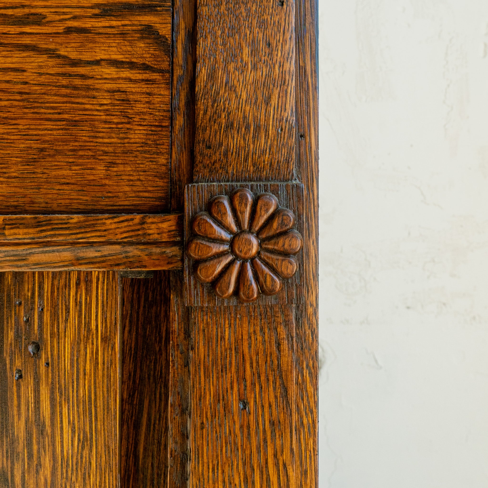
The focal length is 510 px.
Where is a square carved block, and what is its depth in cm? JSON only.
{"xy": [244, 243], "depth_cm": 26.6}
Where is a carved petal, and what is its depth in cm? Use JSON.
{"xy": [242, 207], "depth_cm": 26.5}
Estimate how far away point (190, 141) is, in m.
0.277
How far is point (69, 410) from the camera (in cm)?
29.3
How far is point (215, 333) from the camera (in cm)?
27.3
